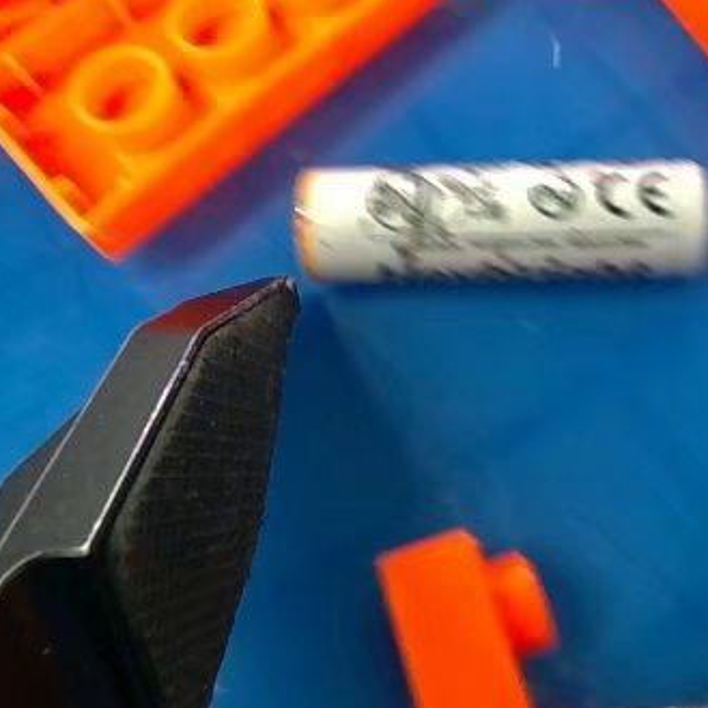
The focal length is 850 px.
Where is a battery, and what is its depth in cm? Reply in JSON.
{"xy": [627, 220], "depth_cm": 9.9}
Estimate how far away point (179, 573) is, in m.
0.07
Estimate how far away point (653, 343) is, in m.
0.10
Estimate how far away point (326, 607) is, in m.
0.09
